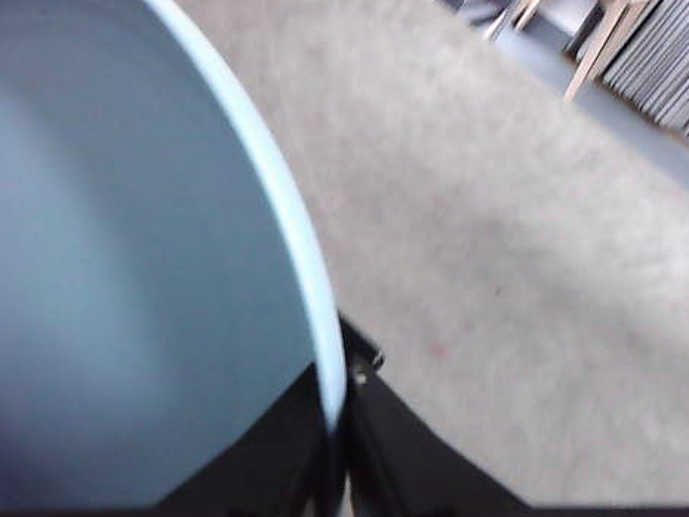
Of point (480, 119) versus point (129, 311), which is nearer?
point (129, 311)

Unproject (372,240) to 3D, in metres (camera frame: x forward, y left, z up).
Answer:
(0.447, -0.019, 0.012)

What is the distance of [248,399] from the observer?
149 mm

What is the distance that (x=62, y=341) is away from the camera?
0.17m

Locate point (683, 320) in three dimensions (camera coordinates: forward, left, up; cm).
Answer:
(54.3, -27.1, -5.0)

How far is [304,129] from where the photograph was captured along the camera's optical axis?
19.62 inches

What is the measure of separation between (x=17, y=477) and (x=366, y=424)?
134 millimetres

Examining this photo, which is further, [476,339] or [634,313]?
[634,313]

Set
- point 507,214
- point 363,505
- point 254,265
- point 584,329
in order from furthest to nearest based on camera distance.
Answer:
point 507,214
point 584,329
point 254,265
point 363,505

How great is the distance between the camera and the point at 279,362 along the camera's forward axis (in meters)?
0.14

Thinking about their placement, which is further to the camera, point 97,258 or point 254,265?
point 97,258

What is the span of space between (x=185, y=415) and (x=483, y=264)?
1.150 feet

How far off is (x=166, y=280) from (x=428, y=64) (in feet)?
1.81

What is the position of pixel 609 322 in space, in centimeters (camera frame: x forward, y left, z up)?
(50.0, -19.5, -4.7)

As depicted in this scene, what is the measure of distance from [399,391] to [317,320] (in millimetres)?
271

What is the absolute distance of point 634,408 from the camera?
0.45 m

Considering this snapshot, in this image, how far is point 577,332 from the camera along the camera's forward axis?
0.47 metres

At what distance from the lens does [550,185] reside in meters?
0.60

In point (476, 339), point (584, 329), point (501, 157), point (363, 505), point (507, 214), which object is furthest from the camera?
point (501, 157)

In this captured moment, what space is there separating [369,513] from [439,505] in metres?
0.02

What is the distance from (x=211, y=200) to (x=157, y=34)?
3.5 centimetres

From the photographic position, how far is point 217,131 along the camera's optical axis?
135mm

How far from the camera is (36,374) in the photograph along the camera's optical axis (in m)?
0.18
